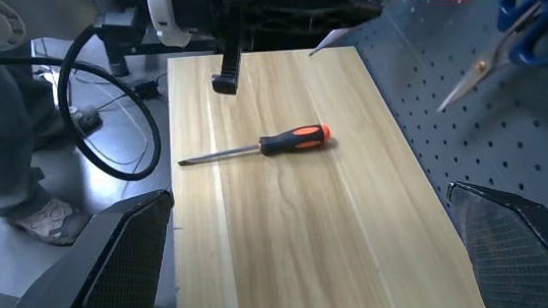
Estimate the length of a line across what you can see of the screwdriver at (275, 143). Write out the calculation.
Actual size ≈ 18.0 cm
Endpoints: (178, 163), (330, 133)
Apparent size = √((330 - 178)² + (163 - 133)²) = 155 px
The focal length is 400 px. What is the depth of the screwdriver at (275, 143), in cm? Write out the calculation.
Depth = focal length · actual size / apparent size = 400 · 18.0 / 155 = 46.5 cm
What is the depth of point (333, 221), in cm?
41.6
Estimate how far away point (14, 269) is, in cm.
96.5
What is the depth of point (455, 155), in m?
0.406
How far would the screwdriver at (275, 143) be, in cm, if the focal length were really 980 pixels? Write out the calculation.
Depth = focal length · actual size / apparent size = 980 · 18.0 / 155 = 113.8 cm
